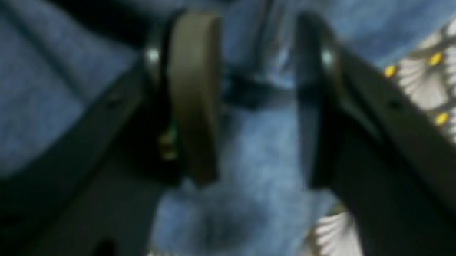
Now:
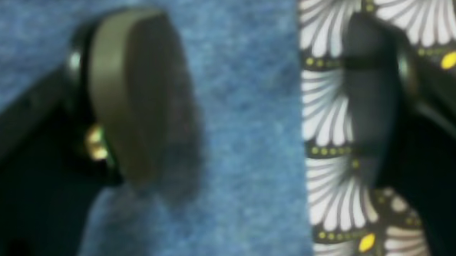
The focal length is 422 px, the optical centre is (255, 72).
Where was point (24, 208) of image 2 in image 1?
on the gripper
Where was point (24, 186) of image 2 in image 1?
on the gripper
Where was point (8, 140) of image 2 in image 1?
on the gripper
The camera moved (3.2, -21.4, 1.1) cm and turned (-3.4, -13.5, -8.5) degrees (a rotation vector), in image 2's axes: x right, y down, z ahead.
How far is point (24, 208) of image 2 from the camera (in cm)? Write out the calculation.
Same point in image 1: it moves with the camera, so can't triangulate
Depth ~ 7.0 cm
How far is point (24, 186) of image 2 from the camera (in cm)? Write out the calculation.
Same point in image 1: it moves with the camera, so can't triangulate
Depth ~ 7.0 cm
